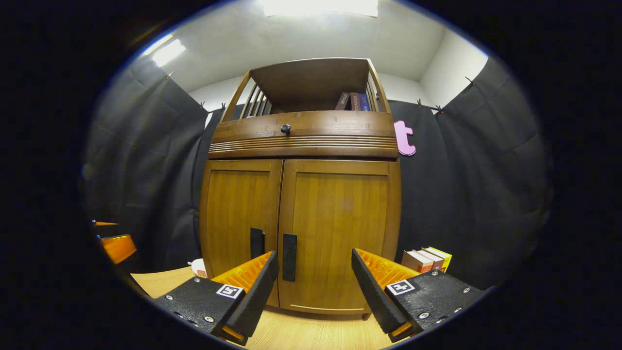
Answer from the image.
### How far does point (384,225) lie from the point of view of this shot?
Maybe 303 mm.

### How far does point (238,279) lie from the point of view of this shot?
Maybe 84 mm.

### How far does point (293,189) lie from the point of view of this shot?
Maybe 357 mm.

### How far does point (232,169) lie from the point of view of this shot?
Maybe 395 mm.

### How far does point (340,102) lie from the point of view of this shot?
Maybe 598 mm.

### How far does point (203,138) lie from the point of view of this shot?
Maybe 1014 mm.

